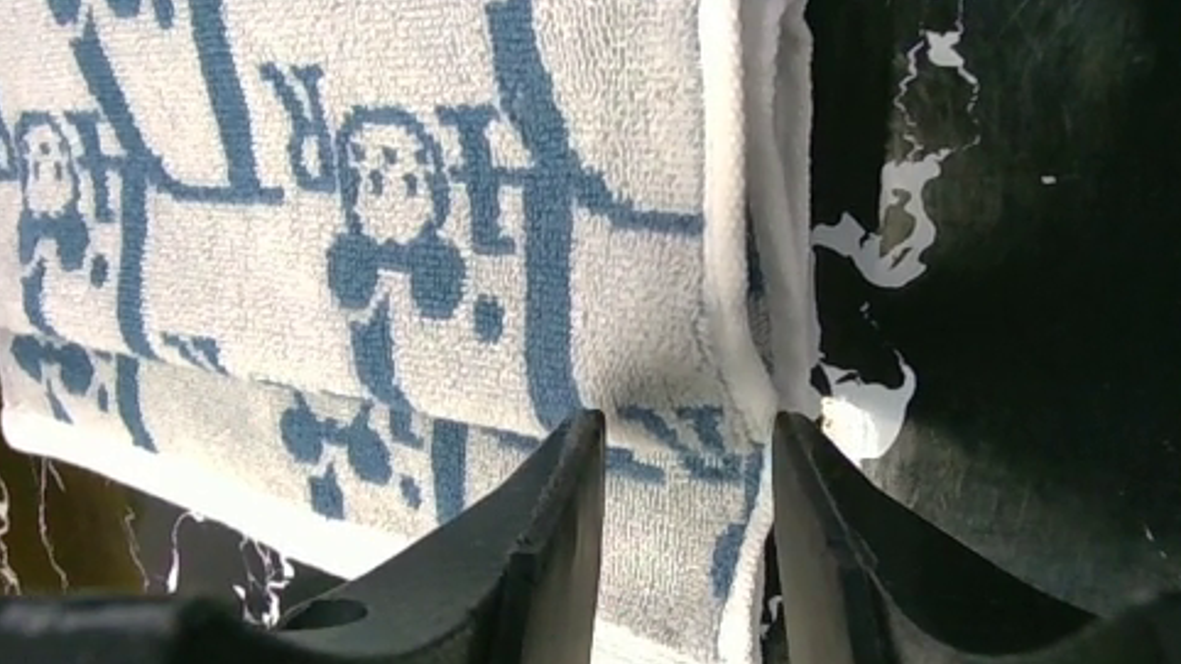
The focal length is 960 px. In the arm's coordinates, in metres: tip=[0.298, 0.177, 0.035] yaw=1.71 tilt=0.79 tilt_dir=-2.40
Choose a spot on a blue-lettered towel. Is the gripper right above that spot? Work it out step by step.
Blue-lettered towel: at (358, 140)
Where the gripper would land: (699, 428)
Error right in the picture ≈ -0.063 m
Error up in the picture ≈ 0.044 m
Picture right, in the arm's axes = (cos(yaw), sin(yaw)) = (cos(1.71), sin(1.71)) = (-0.139, 0.990)
Picture up, in the arm's axes = (-sin(yaw), cos(yaw)) = (-0.990, -0.139)
Move = error right × picture right + error up × picture up = -0.063 × (-0.139, 0.990) + 0.044 × (-0.990, -0.139) = (-0.035, -0.068) m
New position = tip + move = (0.298, 0.177) + (-0.035, -0.068) = (0.263, 0.109) m
Length of the move = √((-0.035)² + (-0.068)²) = 0.076 m
Lined up (within 0.02 m)? 0.076 ≥ 0.02, so no
